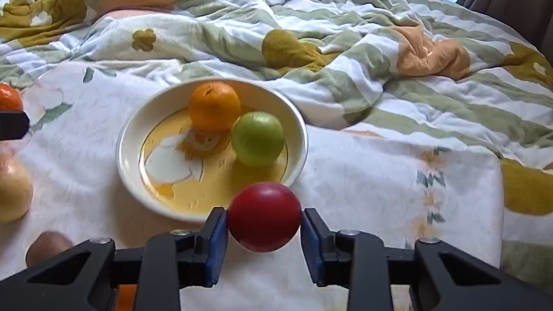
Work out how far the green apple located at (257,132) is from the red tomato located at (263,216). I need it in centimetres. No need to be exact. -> 22 centimeters.
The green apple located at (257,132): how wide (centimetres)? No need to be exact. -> 5 centimeters.
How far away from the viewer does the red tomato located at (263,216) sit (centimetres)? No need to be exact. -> 13 centimeters.
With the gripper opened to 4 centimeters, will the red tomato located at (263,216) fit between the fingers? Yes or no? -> Yes.
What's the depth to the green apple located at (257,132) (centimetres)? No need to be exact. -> 35 centimeters.
